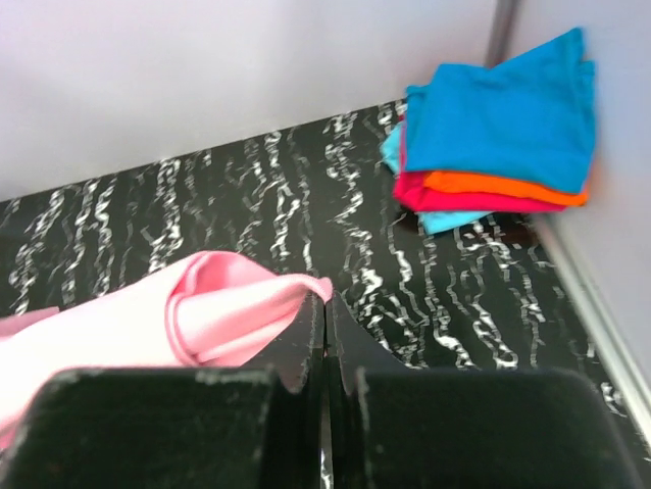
Between the surface at (498, 123) and the surface at (380, 161), how far is it? A rough figure will do. Answer in a sentence.
The real-world distance between the surface at (380, 161) and the surface at (498, 123) is approximately 208 mm.
Between the surface at (601, 453) and the surface at (144, 262), how far is it? A rough figure will do. Answer in a sentence.
The real-world distance between the surface at (144, 262) and the surface at (601, 453) is approximately 735 mm.
Between the surface at (370, 344) and the surface at (516, 51), how far is it? A rough figure will do. Answer in a sentence.
The real-world distance between the surface at (516, 51) and the surface at (370, 344) is approximately 722 mm.
